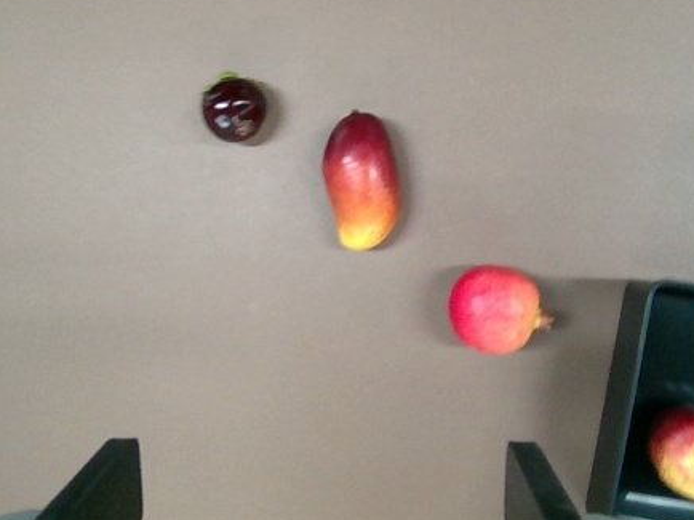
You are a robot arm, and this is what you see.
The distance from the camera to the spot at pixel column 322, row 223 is 0.601 meters.
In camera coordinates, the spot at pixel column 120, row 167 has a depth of 0.638 meters.
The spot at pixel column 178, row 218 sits 0.629 meters from the camera.
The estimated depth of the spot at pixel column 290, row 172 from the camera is 0.604 meters.
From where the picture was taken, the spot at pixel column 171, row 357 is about 0.642 meters away.
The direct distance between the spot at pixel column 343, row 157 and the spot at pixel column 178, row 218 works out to 0.197 meters.
